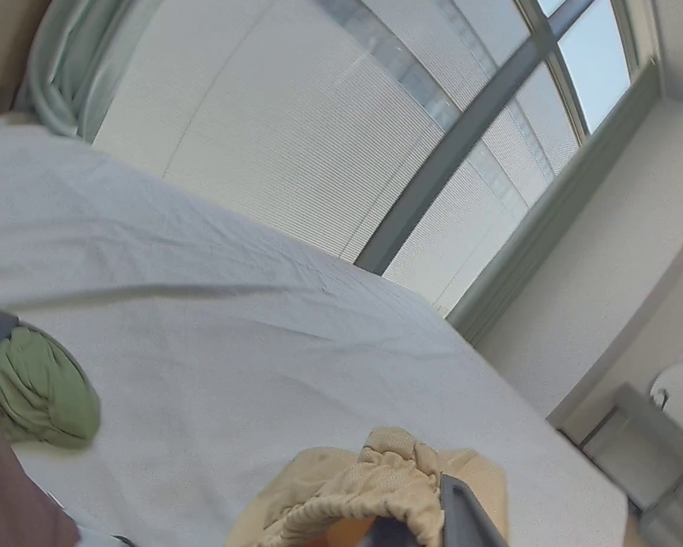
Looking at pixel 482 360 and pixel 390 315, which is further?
pixel 482 360

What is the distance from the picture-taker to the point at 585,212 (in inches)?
69.08

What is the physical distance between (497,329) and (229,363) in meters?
2.038

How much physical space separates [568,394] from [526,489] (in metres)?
1.506

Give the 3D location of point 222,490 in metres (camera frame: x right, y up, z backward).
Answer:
(-0.134, -0.211, -0.267)

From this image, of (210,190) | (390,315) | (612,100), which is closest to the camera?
(390,315)

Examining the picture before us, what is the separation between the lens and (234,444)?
1.069ft

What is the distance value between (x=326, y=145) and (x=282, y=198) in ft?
0.943

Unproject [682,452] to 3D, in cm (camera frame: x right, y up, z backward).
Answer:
(224.7, -117.2, -99.9)

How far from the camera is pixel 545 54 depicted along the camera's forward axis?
1.226 m

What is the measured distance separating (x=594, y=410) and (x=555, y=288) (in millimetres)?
1113

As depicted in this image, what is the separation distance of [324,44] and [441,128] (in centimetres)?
70.0

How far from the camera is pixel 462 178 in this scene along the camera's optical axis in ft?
5.009

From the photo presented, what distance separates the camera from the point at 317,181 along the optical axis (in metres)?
1.372

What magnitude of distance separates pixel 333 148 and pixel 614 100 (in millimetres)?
2119

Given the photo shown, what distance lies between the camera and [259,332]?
56.2cm

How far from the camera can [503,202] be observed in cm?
170.6

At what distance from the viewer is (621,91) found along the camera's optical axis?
1515 mm

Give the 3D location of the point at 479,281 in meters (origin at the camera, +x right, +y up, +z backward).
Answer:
(0.865, -0.038, -1.819)

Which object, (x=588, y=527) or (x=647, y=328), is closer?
(x=588, y=527)

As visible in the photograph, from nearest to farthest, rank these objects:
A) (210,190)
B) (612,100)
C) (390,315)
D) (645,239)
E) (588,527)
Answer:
(588,527) < (390,315) < (210,190) < (645,239) < (612,100)

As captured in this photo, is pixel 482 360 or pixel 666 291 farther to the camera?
pixel 666 291

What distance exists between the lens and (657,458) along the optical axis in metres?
1.223
